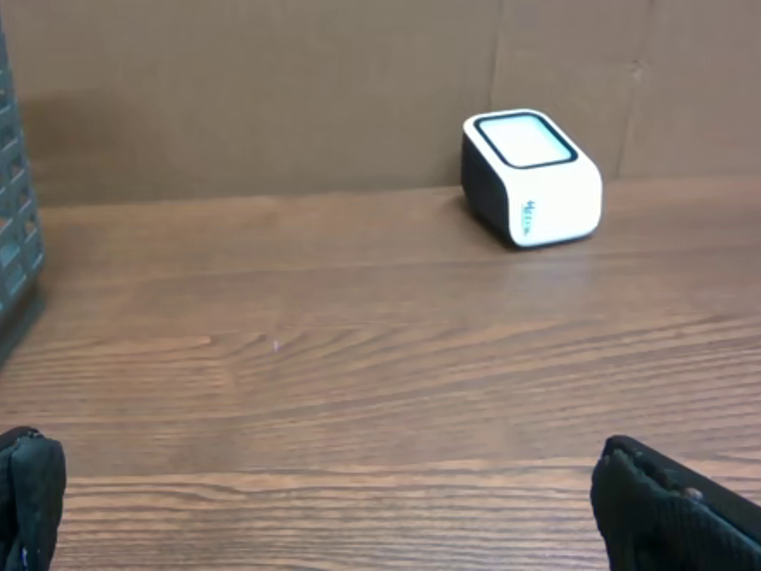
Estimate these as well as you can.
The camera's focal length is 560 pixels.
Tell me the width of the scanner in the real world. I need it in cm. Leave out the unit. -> 11.8
